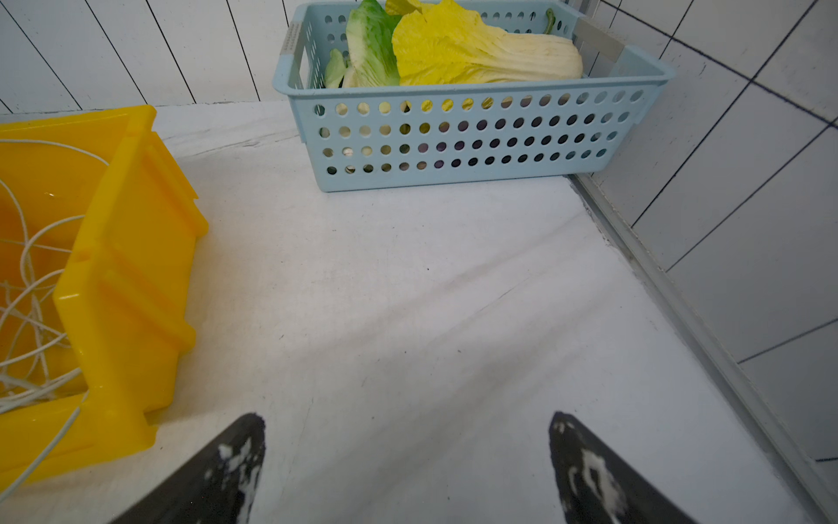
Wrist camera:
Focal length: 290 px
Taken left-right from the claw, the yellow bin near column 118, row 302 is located 125 mm to the left.
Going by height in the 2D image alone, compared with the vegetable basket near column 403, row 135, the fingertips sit lower.
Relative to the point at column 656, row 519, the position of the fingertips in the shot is higher.
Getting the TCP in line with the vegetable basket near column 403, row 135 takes 5 mm to the left and 69 mm up.
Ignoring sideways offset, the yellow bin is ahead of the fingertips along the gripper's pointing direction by 41 mm.
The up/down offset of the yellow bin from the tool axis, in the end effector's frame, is 18 mm up.
